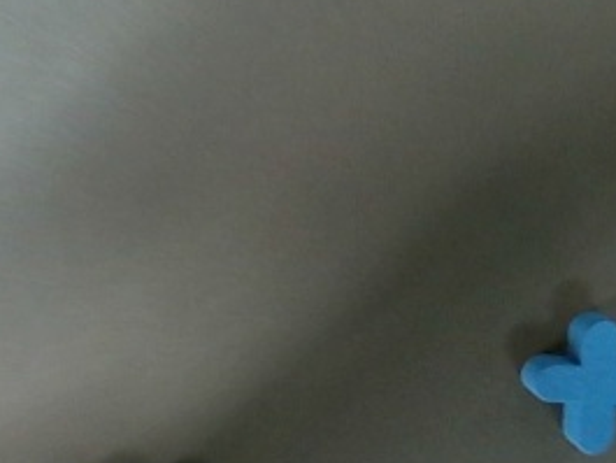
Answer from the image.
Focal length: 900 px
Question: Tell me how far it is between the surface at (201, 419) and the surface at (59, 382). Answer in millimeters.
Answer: about 32 mm

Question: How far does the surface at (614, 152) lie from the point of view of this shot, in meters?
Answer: about 0.200 m

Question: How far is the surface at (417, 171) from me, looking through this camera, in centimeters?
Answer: about 19.3 cm

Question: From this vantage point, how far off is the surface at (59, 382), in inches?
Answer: about 7.3 in

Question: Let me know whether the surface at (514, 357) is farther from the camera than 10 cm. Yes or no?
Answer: yes

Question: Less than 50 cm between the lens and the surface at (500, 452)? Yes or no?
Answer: yes

